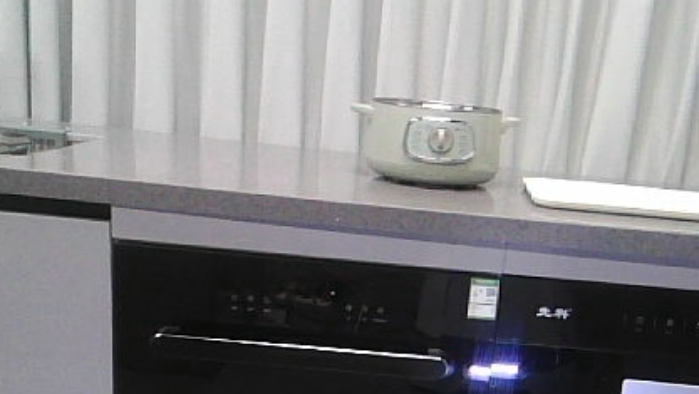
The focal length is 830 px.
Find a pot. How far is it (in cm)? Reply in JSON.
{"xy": [416, 141], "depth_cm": 138.2}
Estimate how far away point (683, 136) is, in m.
1.806
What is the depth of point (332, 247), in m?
1.247
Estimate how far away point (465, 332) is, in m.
1.290
